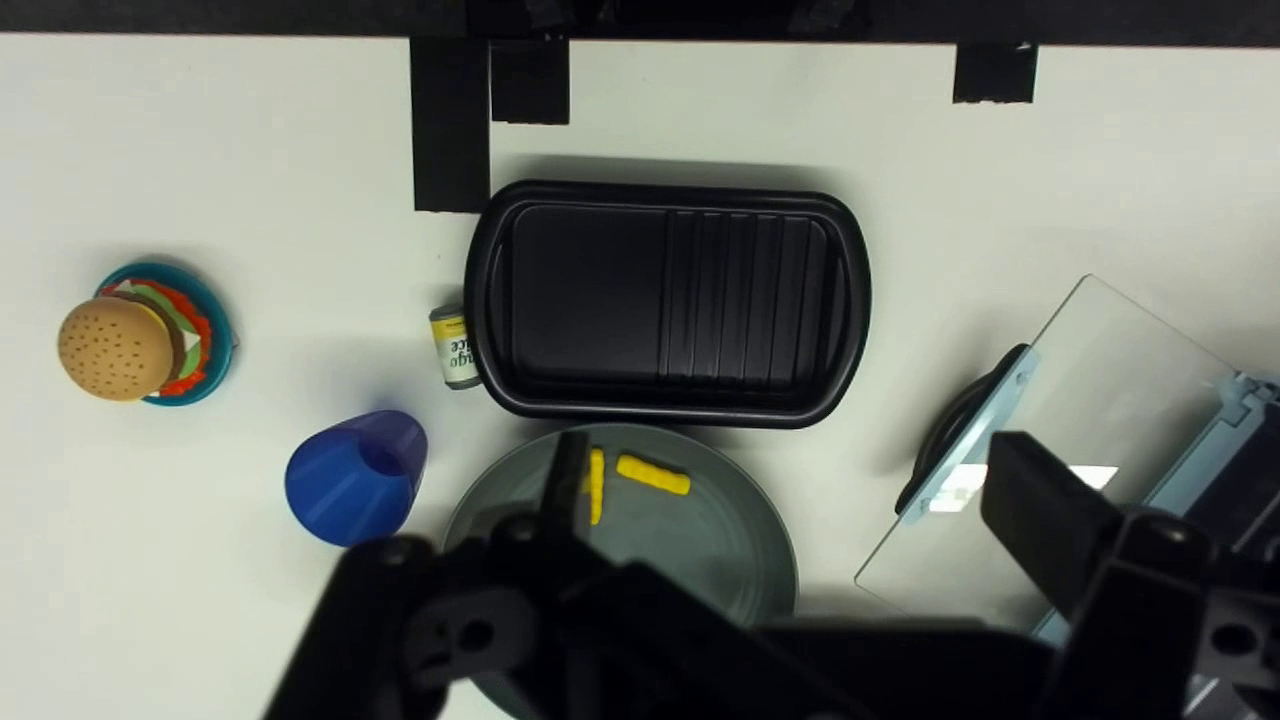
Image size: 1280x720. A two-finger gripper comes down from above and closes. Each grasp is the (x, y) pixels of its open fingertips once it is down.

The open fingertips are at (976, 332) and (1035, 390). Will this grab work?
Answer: No

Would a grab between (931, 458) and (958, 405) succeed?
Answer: No

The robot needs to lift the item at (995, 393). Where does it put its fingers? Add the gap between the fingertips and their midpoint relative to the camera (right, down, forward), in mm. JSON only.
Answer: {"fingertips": [[872, 452], [984, 448]], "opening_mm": 75, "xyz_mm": [195, 60, 500]}

